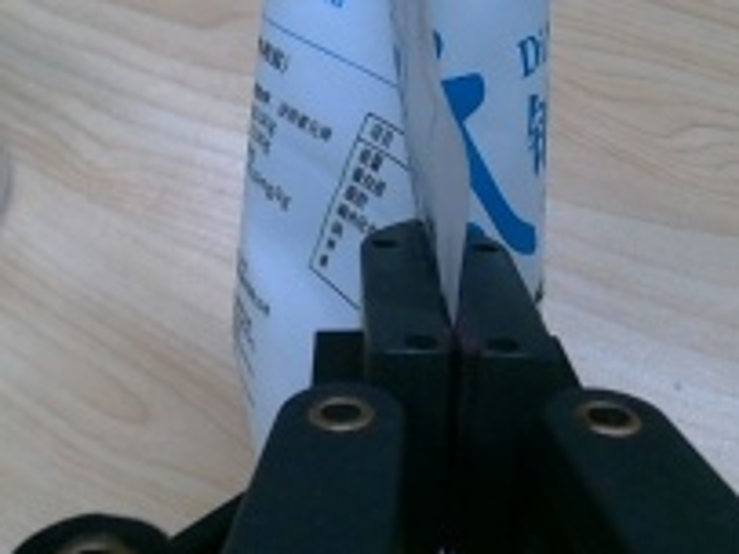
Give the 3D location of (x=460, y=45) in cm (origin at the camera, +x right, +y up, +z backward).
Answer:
(1.2, 3.1, -10.4)

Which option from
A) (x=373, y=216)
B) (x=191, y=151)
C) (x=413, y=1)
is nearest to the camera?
(x=413, y=1)

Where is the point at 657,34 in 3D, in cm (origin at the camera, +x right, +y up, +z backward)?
(9.7, 8.2, -26.5)

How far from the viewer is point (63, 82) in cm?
25.4

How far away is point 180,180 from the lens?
0.783 ft

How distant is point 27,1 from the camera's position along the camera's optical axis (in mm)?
268

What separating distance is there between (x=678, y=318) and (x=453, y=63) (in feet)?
0.472

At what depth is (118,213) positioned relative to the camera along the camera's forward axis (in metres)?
0.234

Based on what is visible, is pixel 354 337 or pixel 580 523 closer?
pixel 580 523

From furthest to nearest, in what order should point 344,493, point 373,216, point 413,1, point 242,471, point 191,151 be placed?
1. point 191,151
2. point 242,471
3. point 373,216
4. point 413,1
5. point 344,493

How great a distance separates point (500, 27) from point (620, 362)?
13.5 cm

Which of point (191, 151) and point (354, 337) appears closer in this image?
point (354, 337)

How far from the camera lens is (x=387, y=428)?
0.236 feet

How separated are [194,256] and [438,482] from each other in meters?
0.158

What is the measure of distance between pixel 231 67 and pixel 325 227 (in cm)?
13.7

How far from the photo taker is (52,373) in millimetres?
212

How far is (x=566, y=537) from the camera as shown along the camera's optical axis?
7.0cm

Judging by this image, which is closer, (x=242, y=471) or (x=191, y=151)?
(x=242, y=471)

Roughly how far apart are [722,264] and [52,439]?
19.1cm

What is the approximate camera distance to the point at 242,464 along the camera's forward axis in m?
0.202

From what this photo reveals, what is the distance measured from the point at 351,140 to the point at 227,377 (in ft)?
0.341

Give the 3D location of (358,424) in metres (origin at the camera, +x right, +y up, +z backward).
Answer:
(-0.001, -0.013, -0.072)

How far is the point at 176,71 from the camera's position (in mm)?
256
